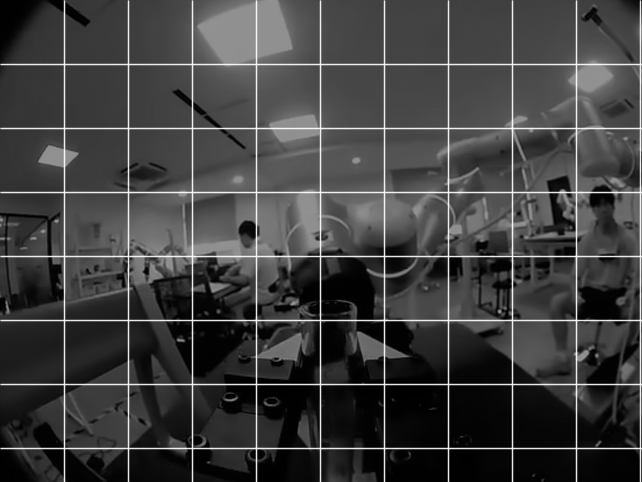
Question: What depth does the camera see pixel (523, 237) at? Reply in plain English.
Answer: It's roughly 305 cm from the lens.

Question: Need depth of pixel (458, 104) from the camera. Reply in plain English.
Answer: The depth is 247 cm.

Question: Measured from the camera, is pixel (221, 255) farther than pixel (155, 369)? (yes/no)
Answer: Yes.

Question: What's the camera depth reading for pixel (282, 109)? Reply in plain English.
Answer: About 253 cm from the camera.

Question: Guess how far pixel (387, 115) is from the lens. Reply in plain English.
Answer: Roughly 288 cm from the viewpoint.

